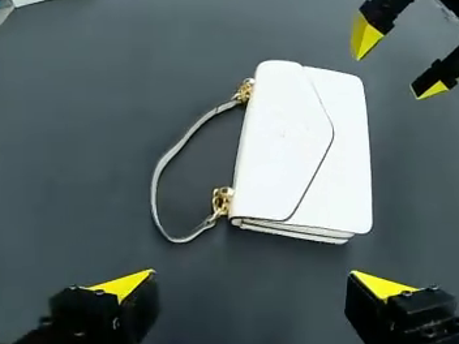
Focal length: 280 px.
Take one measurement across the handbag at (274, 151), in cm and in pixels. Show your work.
True size ≈ 22.7 cm
Opposite edges: (167, 151), (368, 151)
Size in pixels = 368 − 167 = 201 px
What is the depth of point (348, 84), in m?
0.319
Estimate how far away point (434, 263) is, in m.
0.309
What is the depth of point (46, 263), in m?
0.244
